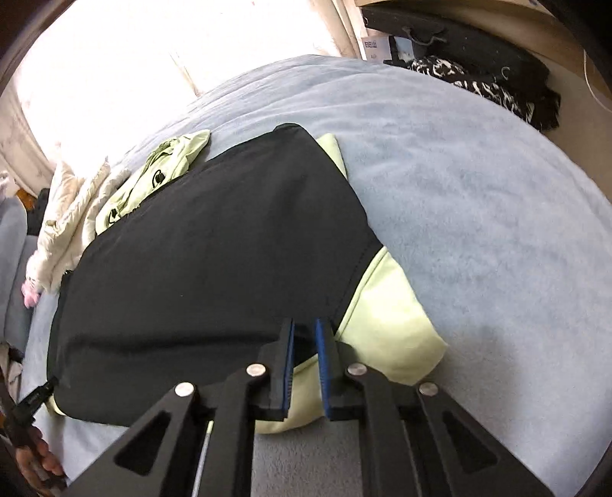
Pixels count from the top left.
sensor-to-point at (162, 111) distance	862 millimeters.
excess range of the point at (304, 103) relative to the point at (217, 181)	101 millimeters.
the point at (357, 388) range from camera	68 millimeters.
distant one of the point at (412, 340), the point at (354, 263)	The point at (354, 263).
